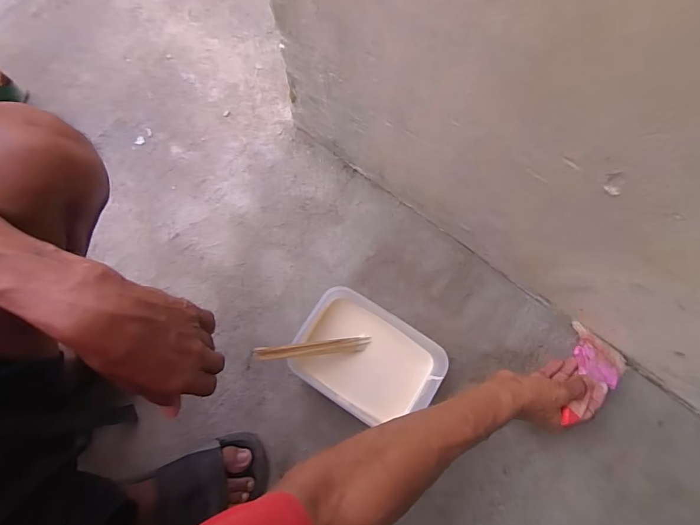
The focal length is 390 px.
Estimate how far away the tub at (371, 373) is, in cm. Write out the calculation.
Edge pixels: (307, 317), (432, 401)
True size ≈ 21.8 cm
Size in the image = sqrt((432 - 307)^2 + (401 - 317)^2) = 151 px
Depth = focal length * true size / size in the image = 390 * 21.8 / 151 = 56.3 cm
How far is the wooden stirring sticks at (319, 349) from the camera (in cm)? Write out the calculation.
Edge pixels: (252, 354), (370, 342)
True size ≈ 16.2 cm
Size in the image = sqrt((370 - 252)^2 + (354 - 342)^2) = 119 px
Depth = focal length * true size / size in the image = 390 * 16.2 / 119 = 53.1 cm
